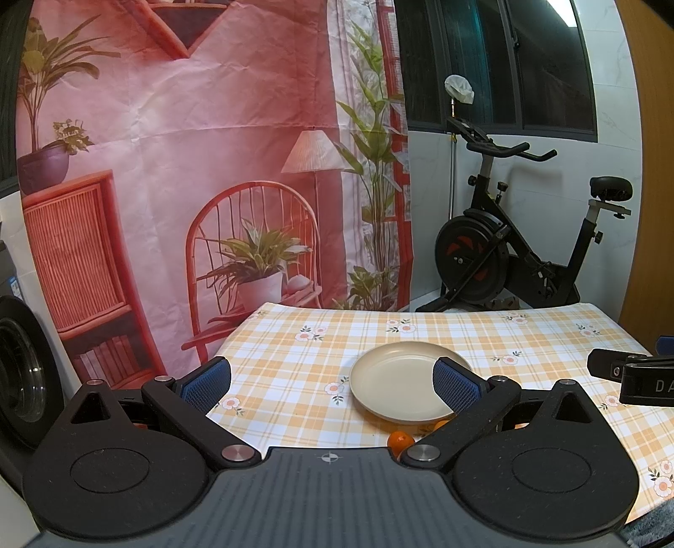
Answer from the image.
[INFO] the spot at pixel (195, 308) to the spot at pixel (114, 302) straight line (millimeters): 206
[INFO] more distant: the spot at pixel (111, 363) or the spot at pixel (195, 308): spot at pixel (195, 308)
[INFO] camera proximity the spot at pixel (512, 371) vs the spot at pixel (387, 334): spot at pixel (512, 371)
[INFO] the spot at pixel (114, 302)/the spot at pixel (355, 22) farther from lens: spot at pixel (355, 22)
[INFO] range the spot at pixel (111, 363) to the spot at pixel (433, 513) (millimeters): 735
[INFO] the spot at pixel (433, 513) z-depth (millimeters): 42
